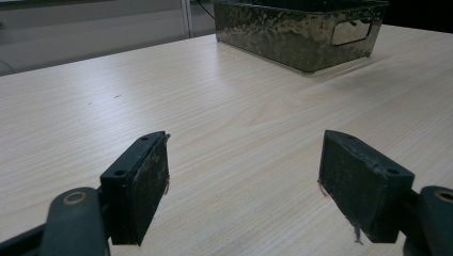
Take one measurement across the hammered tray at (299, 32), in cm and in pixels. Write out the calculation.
Real span ≈ 28.6 cm
Opposite edges: (216, 36), (376, 36)
Span in pixels = 376 − 216 = 160 px
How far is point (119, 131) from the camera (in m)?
0.229
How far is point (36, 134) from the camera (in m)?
0.226
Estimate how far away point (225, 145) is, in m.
0.209
